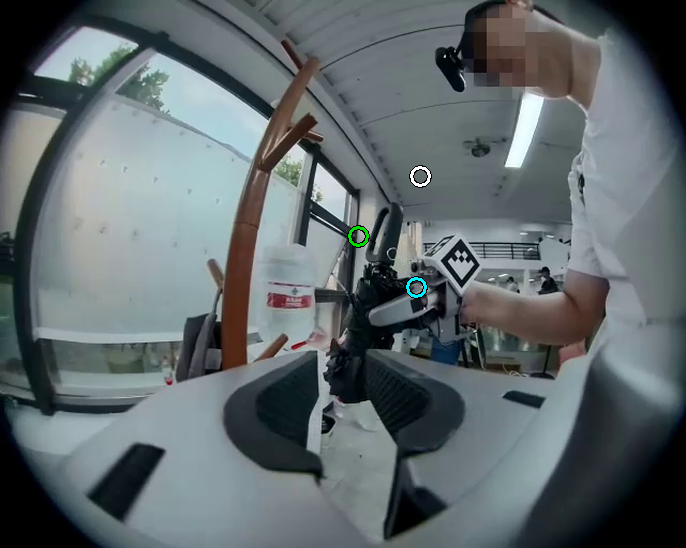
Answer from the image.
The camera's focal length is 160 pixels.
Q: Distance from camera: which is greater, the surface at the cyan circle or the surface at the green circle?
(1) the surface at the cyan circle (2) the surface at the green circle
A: 2
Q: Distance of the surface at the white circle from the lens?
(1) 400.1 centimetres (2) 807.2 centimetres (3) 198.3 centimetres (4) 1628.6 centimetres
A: 3
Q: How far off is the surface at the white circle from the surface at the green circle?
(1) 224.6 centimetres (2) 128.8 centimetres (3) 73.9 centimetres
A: 2
